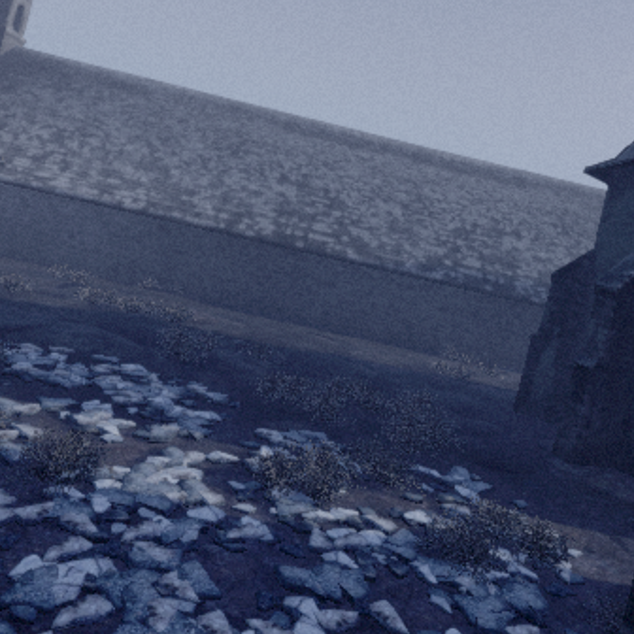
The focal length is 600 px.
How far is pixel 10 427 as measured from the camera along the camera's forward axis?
978 centimetres

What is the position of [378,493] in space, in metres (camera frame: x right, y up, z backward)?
(1.04, -2.72, -10.21)

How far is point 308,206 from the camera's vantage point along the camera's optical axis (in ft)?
84.7

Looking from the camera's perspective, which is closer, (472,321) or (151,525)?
(151,525)

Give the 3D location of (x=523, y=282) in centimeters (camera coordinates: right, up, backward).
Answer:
(880, 157, -2495)

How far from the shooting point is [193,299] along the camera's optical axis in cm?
2436

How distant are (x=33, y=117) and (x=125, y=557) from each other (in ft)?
81.4

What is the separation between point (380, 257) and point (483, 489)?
47.9 feet

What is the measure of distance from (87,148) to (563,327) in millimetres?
20526

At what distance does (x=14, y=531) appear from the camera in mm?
7339

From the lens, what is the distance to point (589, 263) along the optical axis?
1636 centimetres

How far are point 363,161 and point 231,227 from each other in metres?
8.19

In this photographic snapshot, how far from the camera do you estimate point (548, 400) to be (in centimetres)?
1710

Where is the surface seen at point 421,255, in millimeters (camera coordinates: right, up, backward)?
(4465, 2688, -25008)

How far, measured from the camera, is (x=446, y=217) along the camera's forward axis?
88.2 ft

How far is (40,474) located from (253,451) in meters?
3.41

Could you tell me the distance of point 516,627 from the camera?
7.25 metres

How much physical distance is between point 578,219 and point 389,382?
16.3 m

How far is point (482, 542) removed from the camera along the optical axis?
8.54 meters

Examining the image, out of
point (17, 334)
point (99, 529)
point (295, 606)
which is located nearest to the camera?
point (295, 606)

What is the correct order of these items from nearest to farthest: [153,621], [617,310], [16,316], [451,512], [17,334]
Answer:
[153,621]
[451,512]
[617,310]
[17,334]
[16,316]

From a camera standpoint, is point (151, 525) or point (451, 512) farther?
point (451, 512)

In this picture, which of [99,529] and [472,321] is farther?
[472,321]
